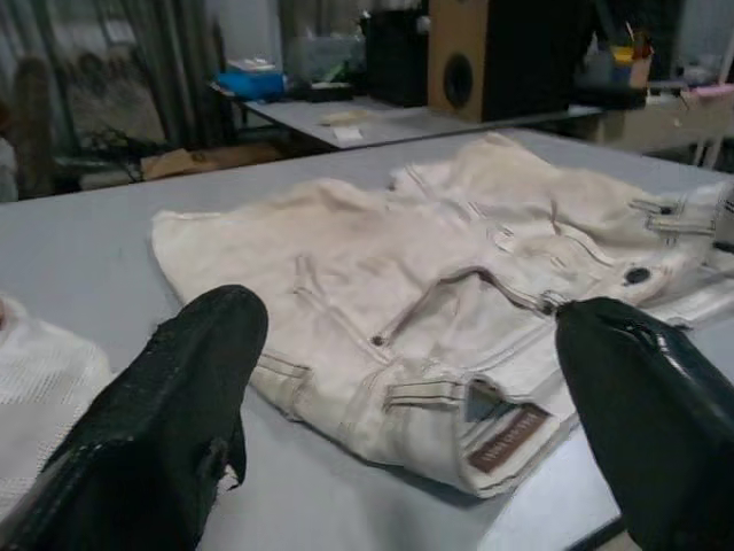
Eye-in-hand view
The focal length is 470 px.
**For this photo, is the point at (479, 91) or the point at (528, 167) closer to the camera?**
the point at (528, 167)

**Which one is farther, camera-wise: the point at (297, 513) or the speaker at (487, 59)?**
the speaker at (487, 59)

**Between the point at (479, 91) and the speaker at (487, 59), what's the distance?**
65 mm

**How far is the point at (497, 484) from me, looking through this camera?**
218 mm

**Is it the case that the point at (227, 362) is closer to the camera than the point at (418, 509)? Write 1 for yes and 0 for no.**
1

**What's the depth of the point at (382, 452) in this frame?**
230 mm

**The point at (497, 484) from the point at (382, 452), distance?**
56 mm

